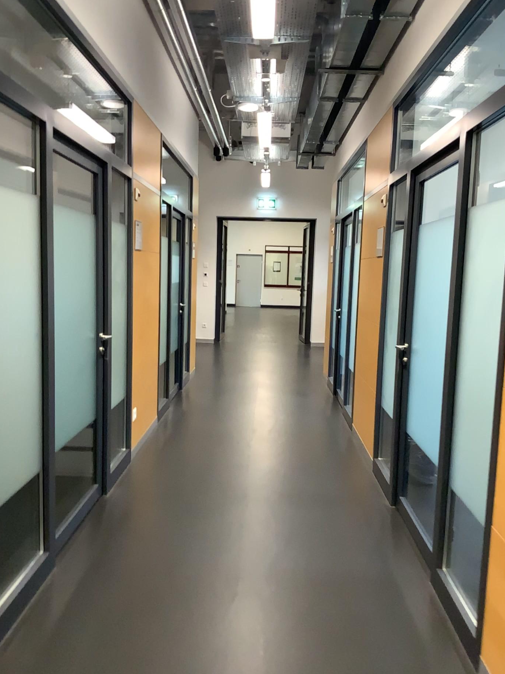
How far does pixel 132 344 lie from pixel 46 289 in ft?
6.21

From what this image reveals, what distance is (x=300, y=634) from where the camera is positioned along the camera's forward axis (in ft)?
7.77

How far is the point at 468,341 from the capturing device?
2.47 m

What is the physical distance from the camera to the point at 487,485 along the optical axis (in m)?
2.11

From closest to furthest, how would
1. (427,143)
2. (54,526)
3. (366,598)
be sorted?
(366,598) < (54,526) < (427,143)

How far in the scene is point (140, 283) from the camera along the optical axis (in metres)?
4.43

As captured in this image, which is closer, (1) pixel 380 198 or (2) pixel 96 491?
(2) pixel 96 491

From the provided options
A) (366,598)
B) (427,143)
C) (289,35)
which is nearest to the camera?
(366,598)

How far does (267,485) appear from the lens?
397 centimetres

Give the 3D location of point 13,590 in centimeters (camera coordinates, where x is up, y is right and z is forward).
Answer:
(-102, -97, 239)

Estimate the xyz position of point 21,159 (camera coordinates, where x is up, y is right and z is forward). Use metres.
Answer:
(0.68, -0.88, 2.24)

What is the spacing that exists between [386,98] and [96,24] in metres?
1.97

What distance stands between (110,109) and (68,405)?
1.86 metres

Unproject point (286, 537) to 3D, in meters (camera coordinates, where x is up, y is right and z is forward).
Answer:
(-1.09, 0.18, 3.21)

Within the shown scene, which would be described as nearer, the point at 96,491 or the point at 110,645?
the point at 110,645

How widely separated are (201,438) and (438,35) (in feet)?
11.2

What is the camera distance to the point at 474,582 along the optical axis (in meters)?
2.30

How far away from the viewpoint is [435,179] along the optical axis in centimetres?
305

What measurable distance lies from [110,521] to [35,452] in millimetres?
1022

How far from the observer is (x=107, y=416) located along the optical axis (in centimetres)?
369

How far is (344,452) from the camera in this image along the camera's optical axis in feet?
15.5

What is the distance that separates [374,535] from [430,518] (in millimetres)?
586

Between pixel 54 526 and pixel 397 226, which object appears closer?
pixel 54 526
